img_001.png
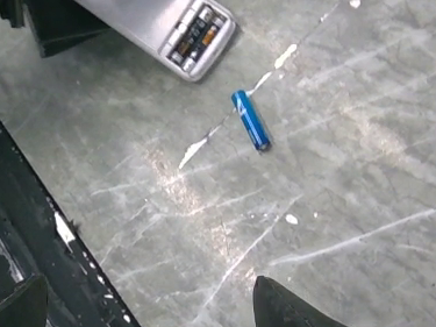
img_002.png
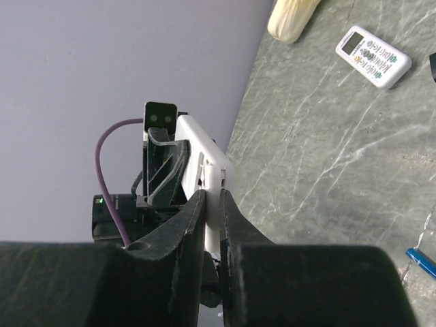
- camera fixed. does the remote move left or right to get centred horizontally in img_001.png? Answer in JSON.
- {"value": "right"}
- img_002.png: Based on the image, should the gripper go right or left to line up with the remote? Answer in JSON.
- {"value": "right"}
